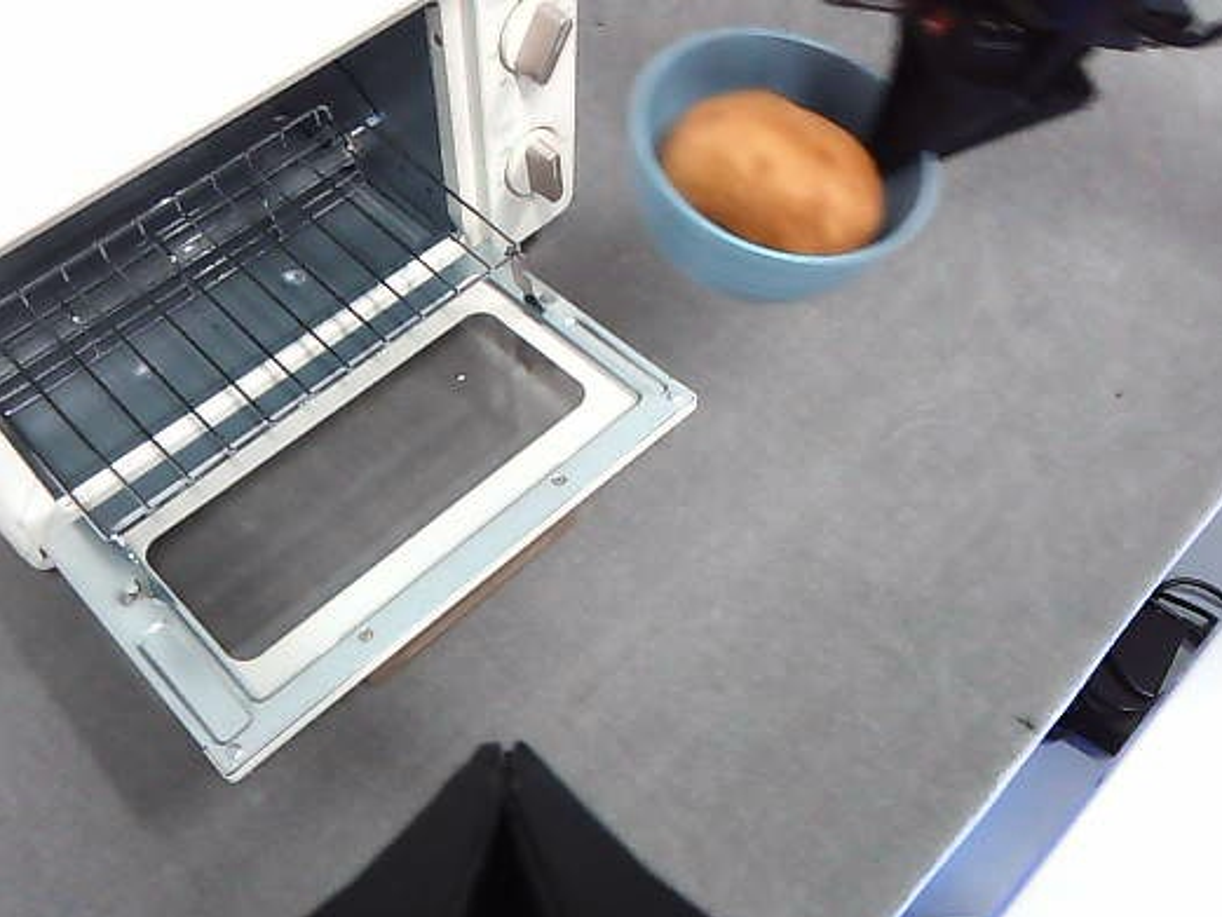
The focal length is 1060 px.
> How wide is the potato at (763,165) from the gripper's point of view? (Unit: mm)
56
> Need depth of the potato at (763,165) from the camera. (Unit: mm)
414
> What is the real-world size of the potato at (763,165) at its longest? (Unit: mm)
93
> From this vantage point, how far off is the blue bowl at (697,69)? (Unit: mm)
456
